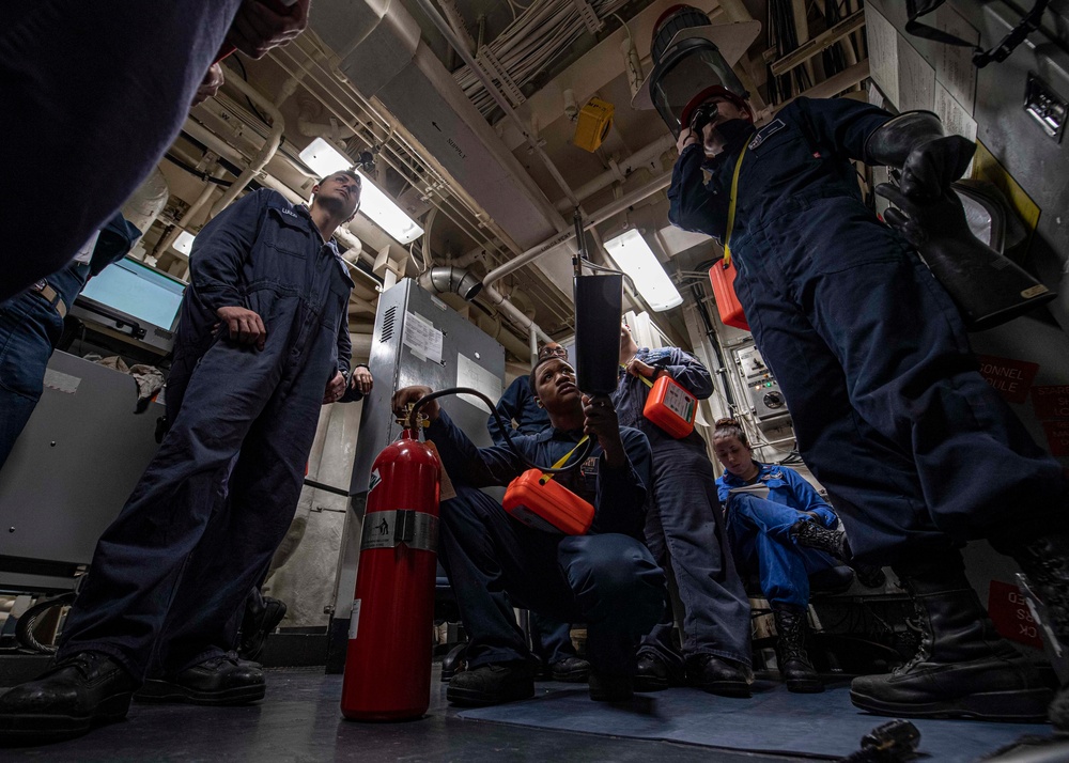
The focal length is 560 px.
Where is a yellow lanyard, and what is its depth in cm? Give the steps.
Pixel: (732, 207)
Edge pixels: (725, 267), (745, 144)
Size in the image = √((745 - 725)² + (267 - 144)²) = 125 px
True size ≈ 34.6 cm
Depth = focal length · true size / size in the image = 560 · 34.6 / 125 = 155.0 cm
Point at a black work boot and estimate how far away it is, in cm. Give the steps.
Pixel: (955, 659)
Edge pixels: (895, 570), (1040, 721)
Size in the image = √((1040 - 895)² + (721 - 570)²) = 209 px
True size ≈ 35.9 cm
Depth = focal length · true size / size in the image = 560 · 35.9 / 209 = 96.2 cm
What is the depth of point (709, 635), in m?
1.565
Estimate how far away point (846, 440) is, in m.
1.179
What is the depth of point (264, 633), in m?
2.187
